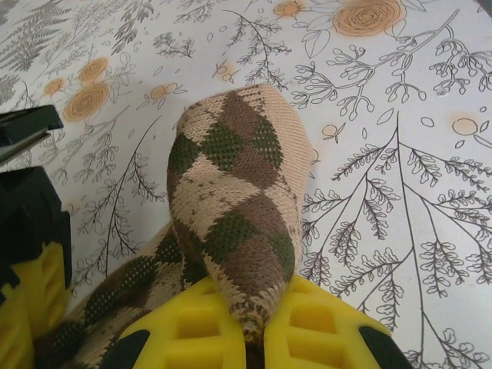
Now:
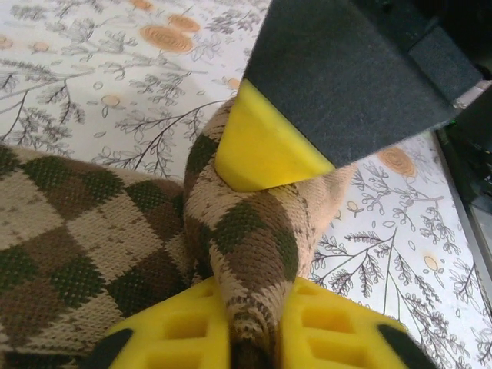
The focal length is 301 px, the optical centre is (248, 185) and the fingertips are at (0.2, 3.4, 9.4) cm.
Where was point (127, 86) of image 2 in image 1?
[73, 184]
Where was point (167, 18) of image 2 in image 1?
[79, 79]
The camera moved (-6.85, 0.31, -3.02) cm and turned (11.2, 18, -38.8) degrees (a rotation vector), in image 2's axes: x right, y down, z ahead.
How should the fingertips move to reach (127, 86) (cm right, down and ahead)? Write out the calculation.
Match in image 1: (73, 184)
Lens distortion: small
Without the rotation = (73, 184) rotated by (-11.2, -18, 38.8) degrees = (-40, 73)
Parallax in x = -40 - 127 = -167 px
Pixels from centre = -40 - 248 = -288 px
Depth = (focal length * move right - pixels from centre * move ahead) / parallax = (301 * (-6.85) - (-288) * (-3.02)) / (-167) = (-2061.85 - 869.76) / (-167) = -2931.61 / (-167) = 17.6 cm
Right of the camera = (x - centre x) * depth / focal length = (127 - 248) * 17.6 / 301 = -7.1 cm
Down from the camera = (y - centre y) * depth / focal length = (86 - 185) * 17.6 / 301 = -5.8 cm
Offset = (right, down, depth) - fingertips = (-7.1, -5.8, 17.6) - (0.2, 3.4, 9.4) = (-7.3, -9.2, 8.2) cm
Between the fingers? no
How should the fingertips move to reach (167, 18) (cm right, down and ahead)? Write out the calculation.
Match in image 1: (79, 79)
Lens distortion: small
Without the rotation = (79, 79) rotated by (-11.2, -18, 38.8) degrees = (64, 2)
Parallax in x = 64 - 167 = -103 px
Pixels from centre = 64 - 248 = -184 px
Depth = (focal length * move right - pixels from centre * move ahead) / parallax = (301 * (-6.85) - (-184) * (-3.02)) / (-103) = (-2061.85 - 555.68) / (-103) = -2617.53 / (-103) = 25.4 cm
Right of the camera = (x - centre x) * depth / focal length = (167 - 248) * 25.4 / 301 = -6.8 cm
Down from the camera = (y - centre y) * depth / focal length = (18 - 185) * 25.4 / 301 = -14.1 cm
Offset = (right, down, depth) - fingertips = (-6.8, -14.1, 25.4) - (0.2, 3.4, 9.4) = (-7.0, -17.5, 16.0) cm
Between the fingers? no
